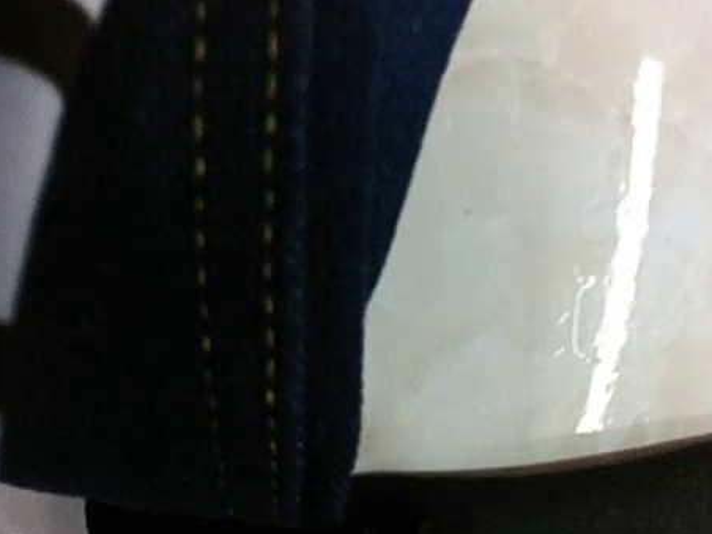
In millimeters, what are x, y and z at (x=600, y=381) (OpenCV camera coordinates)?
(49, 23, 99)

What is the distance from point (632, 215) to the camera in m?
0.092

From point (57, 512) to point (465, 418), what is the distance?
0.265 ft

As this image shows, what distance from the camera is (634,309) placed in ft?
0.318

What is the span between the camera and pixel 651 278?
9.6 cm

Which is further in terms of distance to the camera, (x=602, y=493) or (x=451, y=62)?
(x=602, y=493)

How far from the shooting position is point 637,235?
0.306 ft

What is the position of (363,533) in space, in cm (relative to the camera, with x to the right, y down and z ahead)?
(0.1, 4.6, 8.6)

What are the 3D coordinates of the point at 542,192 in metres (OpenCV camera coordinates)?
(0.032, -0.013, 0.088)

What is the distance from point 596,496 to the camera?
0.105 meters

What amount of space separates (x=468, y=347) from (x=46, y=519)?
0.288ft

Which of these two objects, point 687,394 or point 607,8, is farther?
point 687,394

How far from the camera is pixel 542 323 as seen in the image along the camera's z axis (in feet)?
0.306

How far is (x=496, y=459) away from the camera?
0.323 feet

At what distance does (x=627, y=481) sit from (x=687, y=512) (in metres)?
0.030

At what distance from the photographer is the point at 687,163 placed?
92 millimetres

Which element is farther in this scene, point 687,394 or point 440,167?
point 687,394

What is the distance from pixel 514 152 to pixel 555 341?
0.036m

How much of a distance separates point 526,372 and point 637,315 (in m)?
0.027

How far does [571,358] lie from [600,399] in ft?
0.045

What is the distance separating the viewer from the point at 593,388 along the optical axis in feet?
0.325
